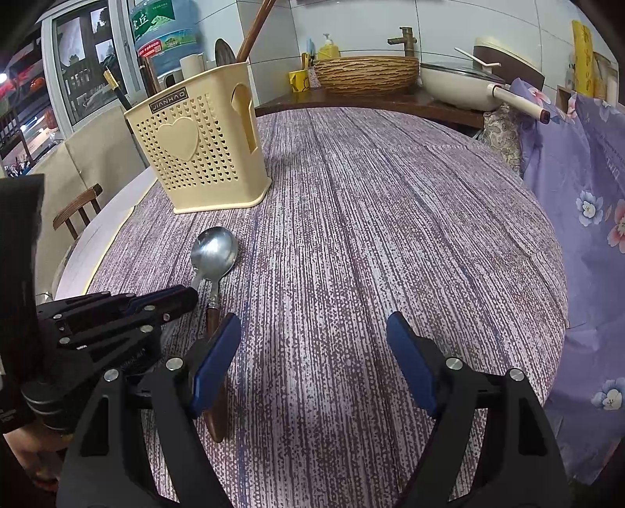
Input: Is the camera closer to the point at (340, 441) than to the point at (118, 345)?
Output: No
Input: is the point at (186, 308) closer than 200 mm to the camera
Output: Yes
Input: From this vantage point, how far off is the point at (410, 288)? Roughly is fine.
Output: Approx. 155 mm
Input: distance from camera to the point at (233, 213)? Roughly is fine.
Output: Approx. 253 mm
